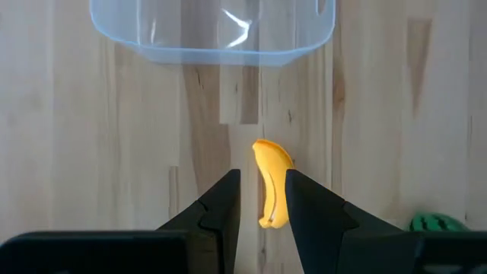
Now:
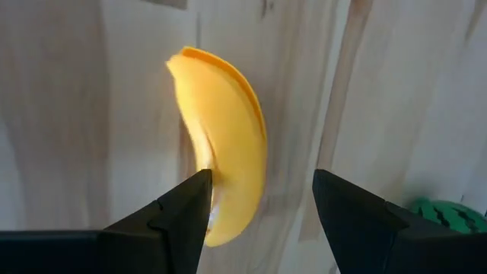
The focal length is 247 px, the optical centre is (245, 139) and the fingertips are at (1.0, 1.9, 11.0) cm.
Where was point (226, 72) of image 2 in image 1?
[274, 147]
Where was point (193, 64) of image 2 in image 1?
[261, 145]
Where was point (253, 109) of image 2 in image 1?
[288, 162]
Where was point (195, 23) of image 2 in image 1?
[262, 128]
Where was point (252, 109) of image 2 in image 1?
[288, 161]
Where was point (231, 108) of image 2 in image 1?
[279, 161]
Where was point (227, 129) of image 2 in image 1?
[278, 170]
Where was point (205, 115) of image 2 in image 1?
[269, 165]
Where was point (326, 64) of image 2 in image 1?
[325, 139]
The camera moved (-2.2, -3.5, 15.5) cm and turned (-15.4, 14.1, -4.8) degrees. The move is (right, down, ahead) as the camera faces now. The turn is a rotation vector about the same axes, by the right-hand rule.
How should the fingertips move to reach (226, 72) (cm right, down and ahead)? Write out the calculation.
Match in image 1: (274, 147)
Lens distortion: small, but there's too little parallax to triangulate reliably
Depth by eye ≈ 10.7 cm
Right of the camera = (x - centre x) * depth / focal length = (226 - 245) * 10.7 / 247 = -0.8 cm
Down from the camera = (y - centre y) * depth / focal length = (72 - 139) * 10.7 / 247 = -2.9 cm
Offset = (right, down, depth) - fingertips = (-0.8, -2.9, 10.7) - (1.0, 1.9, 11.0) = (-1.8, -4.8, -0.3) cm
Would the fingertips close on that exact spot? no
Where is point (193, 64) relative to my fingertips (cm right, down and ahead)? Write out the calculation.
Match in image 1: (261, 145)
Lens distortion: small, but there's too little parallax to triangulate reliably
Depth by eye ≈ 10.3 cm
Right of the camera = (x - centre x) * depth / focal length = (193 - 245) * 10.3 / 247 = -2.2 cm
Down from the camera = (y - centre y) * depth / focal length = (64 - 139) * 10.3 / 247 = -3.1 cm
Offset = (right, down, depth) - fingertips = (-2.2, -3.1, 10.3) - (1.0, 1.9, 11.0) = (-3.2, -5.0, -0.7) cm
Would the fingertips close on that exact spot? no
